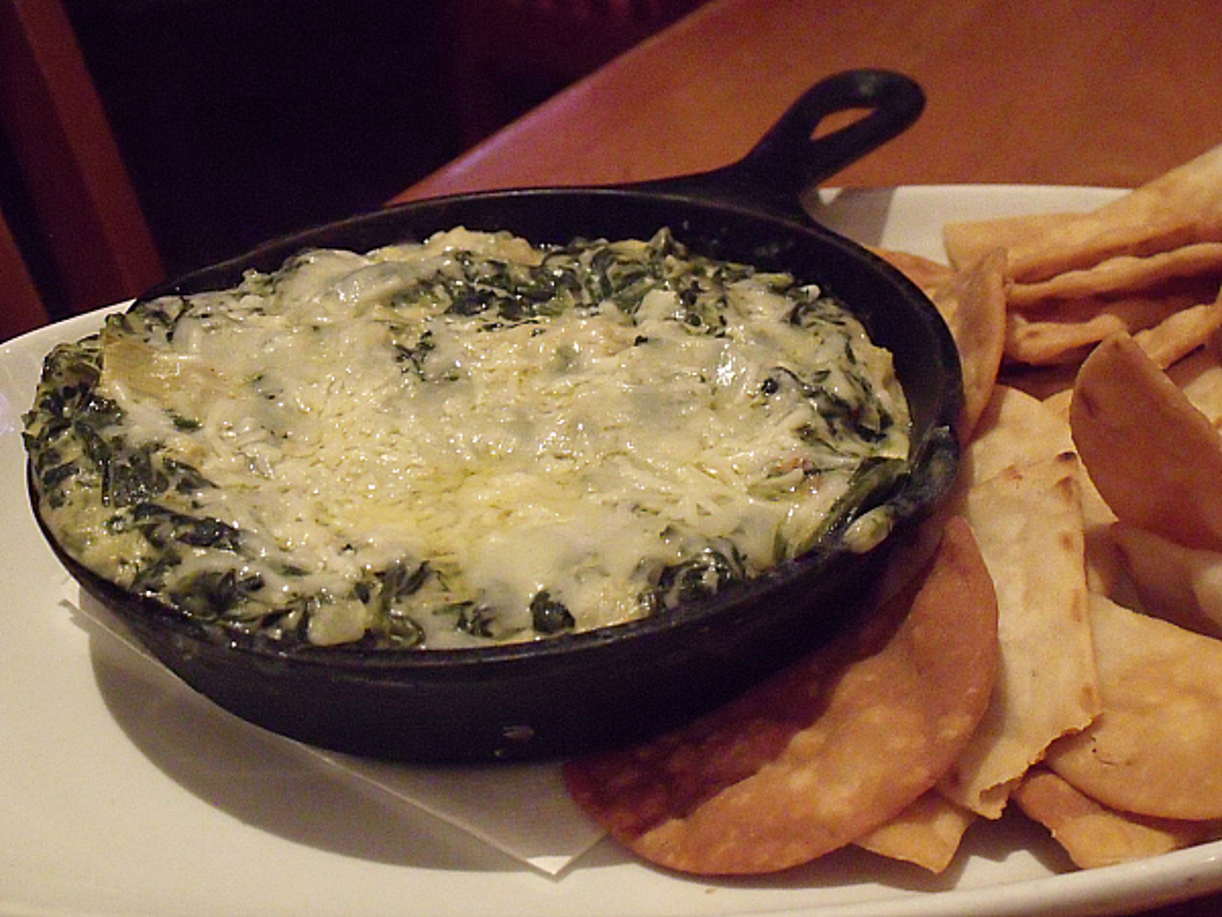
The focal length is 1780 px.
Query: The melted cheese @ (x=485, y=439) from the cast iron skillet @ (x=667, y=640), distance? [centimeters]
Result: I'd say 5.5 centimeters.
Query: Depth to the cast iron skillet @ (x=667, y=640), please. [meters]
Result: Roughly 0.262 meters from the viewpoint.
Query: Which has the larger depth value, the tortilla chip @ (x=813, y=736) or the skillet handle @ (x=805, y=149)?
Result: The skillet handle.
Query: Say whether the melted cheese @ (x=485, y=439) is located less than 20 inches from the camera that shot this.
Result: yes
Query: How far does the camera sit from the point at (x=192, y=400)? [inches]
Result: About 12.0 inches.
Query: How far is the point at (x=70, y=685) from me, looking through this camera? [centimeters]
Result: Looks like 30.8 centimeters.
